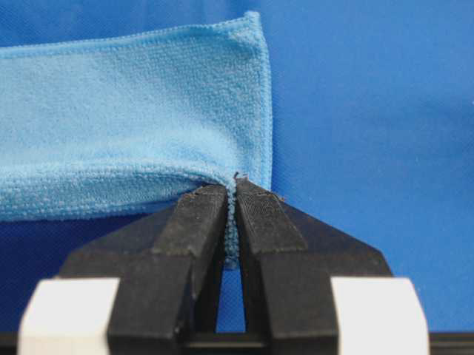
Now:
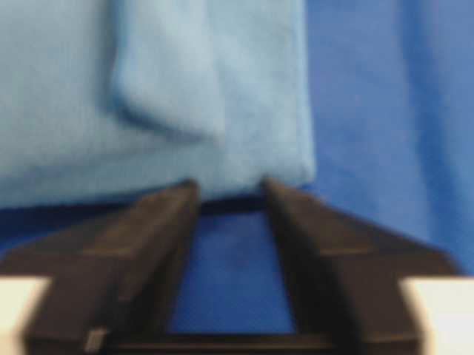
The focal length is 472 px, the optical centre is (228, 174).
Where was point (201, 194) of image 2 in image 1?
moved
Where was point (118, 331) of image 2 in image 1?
on the gripper
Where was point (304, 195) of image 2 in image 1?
on the gripper
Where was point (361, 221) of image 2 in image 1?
on the gripper
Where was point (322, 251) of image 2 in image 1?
on the gripper
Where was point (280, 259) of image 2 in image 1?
on the gripper
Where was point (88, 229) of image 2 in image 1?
on the gripper
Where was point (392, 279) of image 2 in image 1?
on the gripper
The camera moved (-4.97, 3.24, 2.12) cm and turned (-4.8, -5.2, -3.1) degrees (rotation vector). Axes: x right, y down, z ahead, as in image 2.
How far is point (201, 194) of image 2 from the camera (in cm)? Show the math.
In image 1: it moved, so can't triangulate
Depth by eye ~ 14.4 cm
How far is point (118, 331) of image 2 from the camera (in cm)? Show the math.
In image 1: it moves with the camera, so can't triangulate
Depth by eye ~ 8.5 cm
